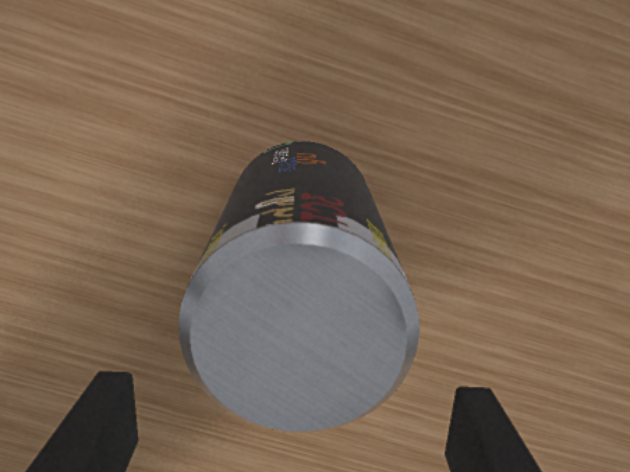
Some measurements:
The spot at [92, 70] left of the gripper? yes
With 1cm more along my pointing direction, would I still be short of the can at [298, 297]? yes
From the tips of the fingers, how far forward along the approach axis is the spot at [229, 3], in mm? 150mm
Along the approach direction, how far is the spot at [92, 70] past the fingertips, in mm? 149mm
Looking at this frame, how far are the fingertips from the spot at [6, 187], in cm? 20.6cm
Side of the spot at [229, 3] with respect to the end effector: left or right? left
